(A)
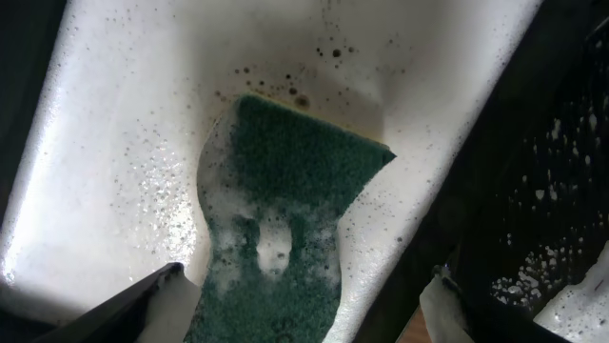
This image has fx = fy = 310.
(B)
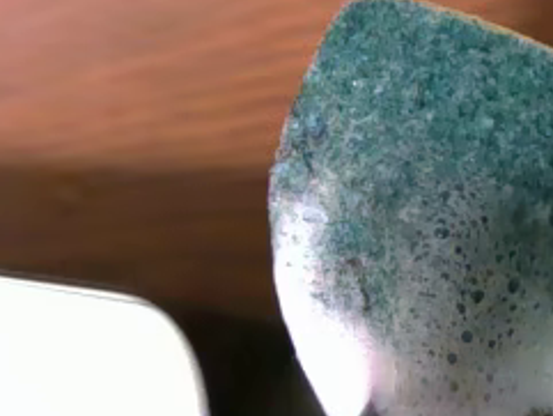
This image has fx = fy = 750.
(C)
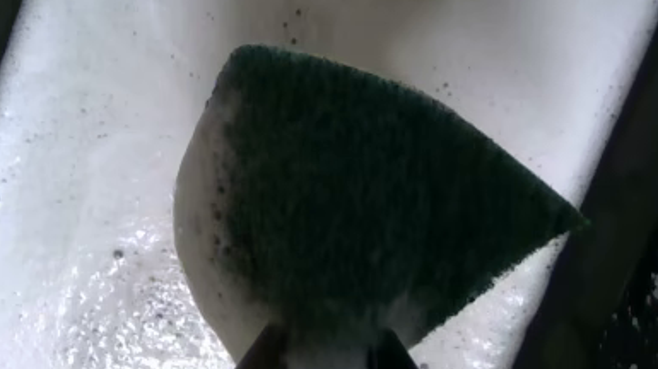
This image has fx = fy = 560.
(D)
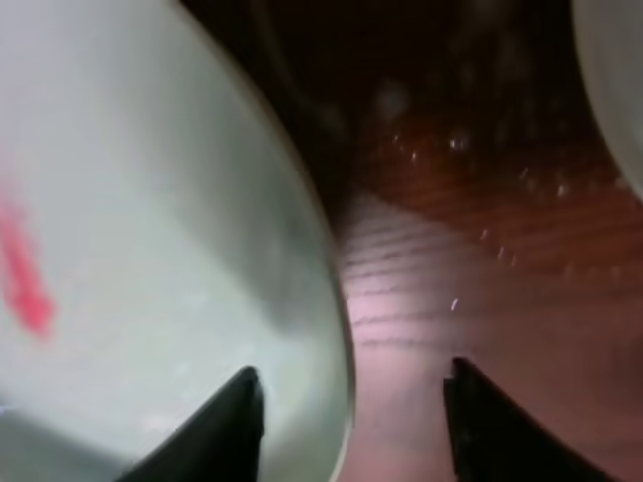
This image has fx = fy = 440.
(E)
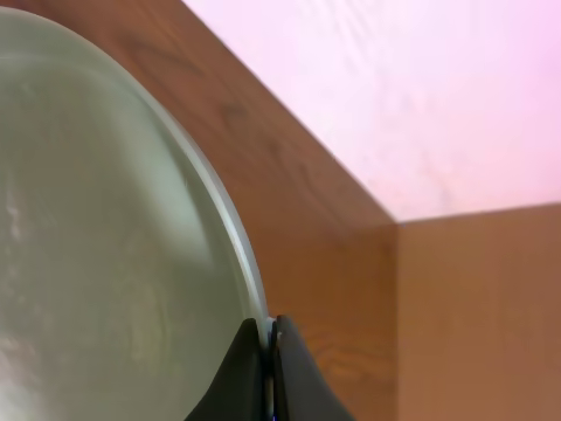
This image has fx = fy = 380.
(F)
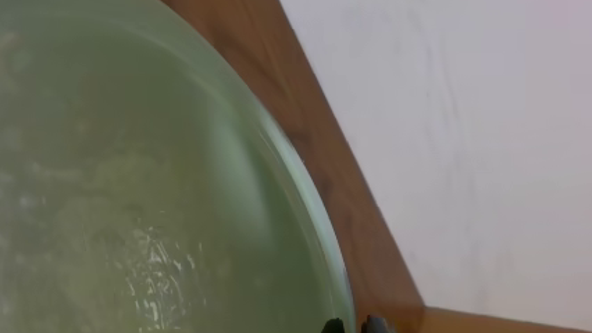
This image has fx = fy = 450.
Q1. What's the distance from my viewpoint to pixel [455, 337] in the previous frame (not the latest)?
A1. 70.1 centimeters.

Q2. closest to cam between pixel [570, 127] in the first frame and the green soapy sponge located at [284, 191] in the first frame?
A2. The green soapy sponge located at [284, 191] in the first frame.

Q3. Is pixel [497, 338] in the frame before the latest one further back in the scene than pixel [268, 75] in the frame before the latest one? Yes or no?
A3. Yes.

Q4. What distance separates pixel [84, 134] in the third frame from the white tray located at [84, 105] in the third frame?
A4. 0.9 centimeters.

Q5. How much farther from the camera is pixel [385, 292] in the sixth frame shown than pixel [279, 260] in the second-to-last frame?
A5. 23.5 centimeters.

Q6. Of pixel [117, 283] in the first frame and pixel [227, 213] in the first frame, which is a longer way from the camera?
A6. Pixel [117, 283] in the first frame.

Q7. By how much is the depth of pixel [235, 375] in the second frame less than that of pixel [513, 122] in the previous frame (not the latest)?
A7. 37.2 centimeters.

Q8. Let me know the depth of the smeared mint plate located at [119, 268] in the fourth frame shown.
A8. 13.9 centimeters.

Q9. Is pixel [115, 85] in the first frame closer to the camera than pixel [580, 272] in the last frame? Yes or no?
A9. Yes.

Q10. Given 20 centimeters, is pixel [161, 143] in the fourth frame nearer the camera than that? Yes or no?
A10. Yes.

